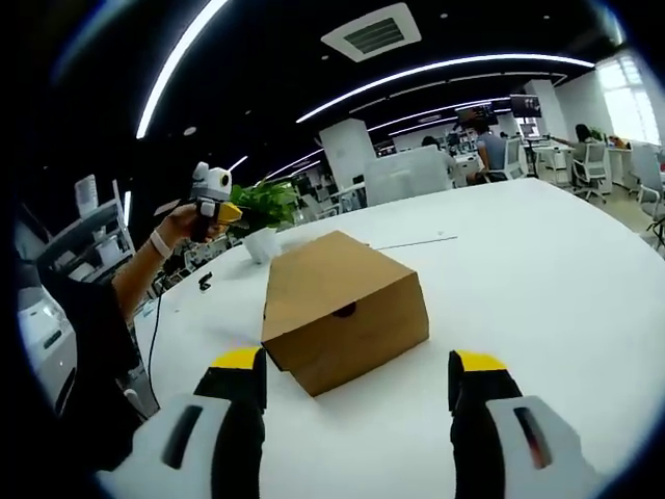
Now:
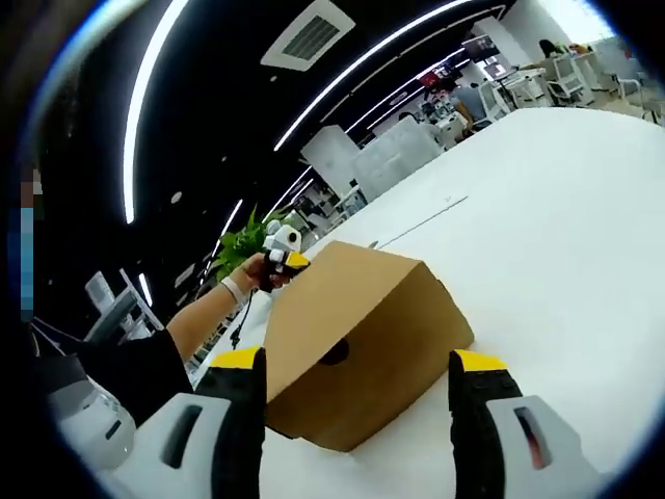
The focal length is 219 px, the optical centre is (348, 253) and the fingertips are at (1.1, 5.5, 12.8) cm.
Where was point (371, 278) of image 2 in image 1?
[370, 270]
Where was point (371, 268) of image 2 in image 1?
[370, 263]
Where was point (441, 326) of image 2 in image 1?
[411, 319]
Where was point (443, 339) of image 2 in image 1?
[409, 328]
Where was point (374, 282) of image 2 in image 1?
[372, 274]
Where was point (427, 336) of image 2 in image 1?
[400, 323]
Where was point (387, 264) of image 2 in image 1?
[384, 264]
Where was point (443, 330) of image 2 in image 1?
[411, 322]
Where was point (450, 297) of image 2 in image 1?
[423, 302]
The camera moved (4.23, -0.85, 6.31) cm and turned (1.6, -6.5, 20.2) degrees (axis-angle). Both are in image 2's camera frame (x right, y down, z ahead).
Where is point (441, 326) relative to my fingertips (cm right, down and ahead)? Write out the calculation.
Match in image 1: (411, 319)
Lens distortion: too large to triangulate
Depth ≈ 14.0 cm
Right of the camera ≈ 6.6 cm
Down from the camera ≈ 5.3 cm
From the fingertips = (right, down, depth) - fingertips = (6.6, 5.3, 14.0) - (1.1, 5.5, 12.8) = (5.5, -0.2, 1.2) cm
Between the fingers? no
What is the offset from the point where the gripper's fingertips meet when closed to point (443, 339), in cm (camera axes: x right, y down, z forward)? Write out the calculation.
Match in image 1: (409, 328)
Lens distortion: too large to triangulate
Depth ≈ 14.2 cm
Right of the camera ≈ 7.0 cm
Down from the camera ≈ 6.4 cm
From the fingertips = (right, down, depth) - fingertips = (7.0, 6.4, 14.2) - (1.1, 5.5, 12.8) = (5.9, 0.9, 1.4) cm
Between the fingers? no
